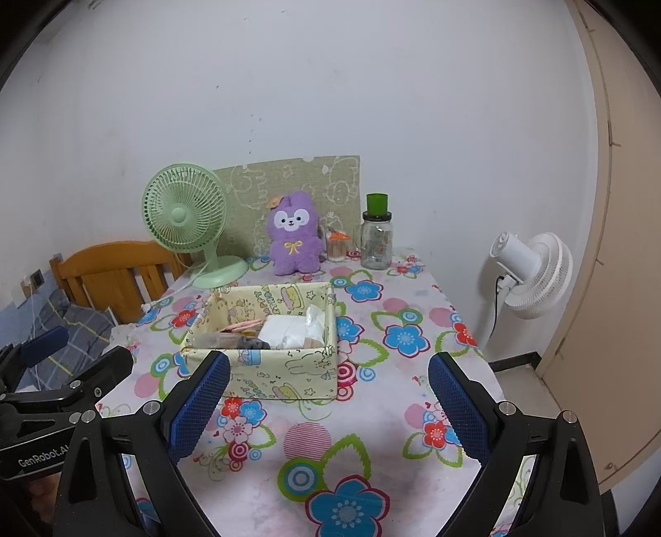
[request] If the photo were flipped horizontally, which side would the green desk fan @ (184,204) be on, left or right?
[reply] right
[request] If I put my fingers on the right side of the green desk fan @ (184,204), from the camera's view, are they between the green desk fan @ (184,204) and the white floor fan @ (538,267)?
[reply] yes
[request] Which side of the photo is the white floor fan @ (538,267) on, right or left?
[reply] right
